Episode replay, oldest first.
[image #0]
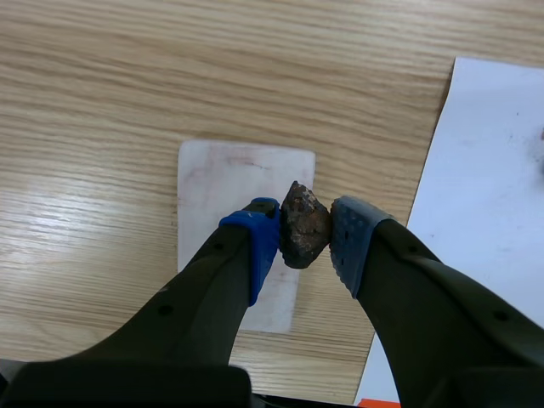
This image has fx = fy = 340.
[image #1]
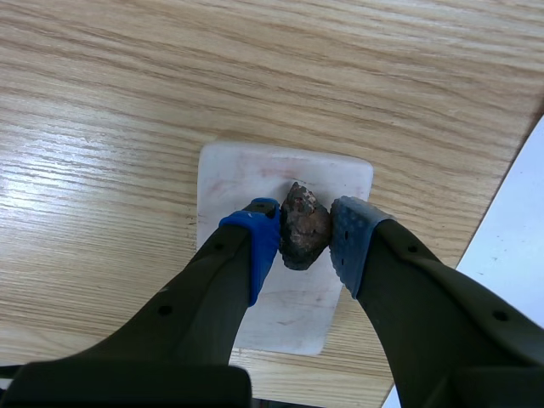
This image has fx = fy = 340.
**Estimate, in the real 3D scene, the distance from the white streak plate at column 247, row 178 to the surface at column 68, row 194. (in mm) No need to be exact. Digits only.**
81

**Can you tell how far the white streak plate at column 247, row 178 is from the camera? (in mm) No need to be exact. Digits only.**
118

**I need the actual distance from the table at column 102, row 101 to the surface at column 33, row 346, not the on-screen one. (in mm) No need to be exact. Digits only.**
158

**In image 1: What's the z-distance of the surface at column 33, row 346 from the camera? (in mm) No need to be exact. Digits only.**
192

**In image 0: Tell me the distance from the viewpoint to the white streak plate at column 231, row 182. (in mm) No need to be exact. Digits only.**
152

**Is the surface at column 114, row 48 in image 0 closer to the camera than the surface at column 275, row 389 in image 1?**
yes

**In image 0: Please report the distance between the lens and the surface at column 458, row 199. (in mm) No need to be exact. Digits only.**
164

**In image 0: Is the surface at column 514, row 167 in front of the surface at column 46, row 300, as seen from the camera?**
yes

